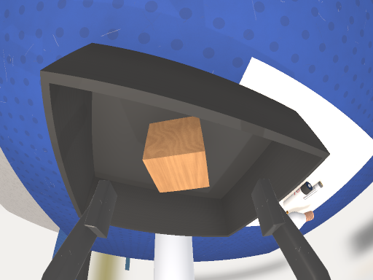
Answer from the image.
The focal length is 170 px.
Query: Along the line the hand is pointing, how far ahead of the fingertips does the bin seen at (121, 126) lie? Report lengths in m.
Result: 0.07 m.
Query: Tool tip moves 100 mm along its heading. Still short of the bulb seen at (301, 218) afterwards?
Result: No.
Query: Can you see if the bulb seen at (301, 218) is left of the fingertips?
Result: No.
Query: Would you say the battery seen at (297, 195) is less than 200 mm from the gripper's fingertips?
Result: No.
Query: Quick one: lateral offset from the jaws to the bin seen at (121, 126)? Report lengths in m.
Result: Left by 0.06 m.
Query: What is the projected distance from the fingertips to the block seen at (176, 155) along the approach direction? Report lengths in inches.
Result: 1 in.
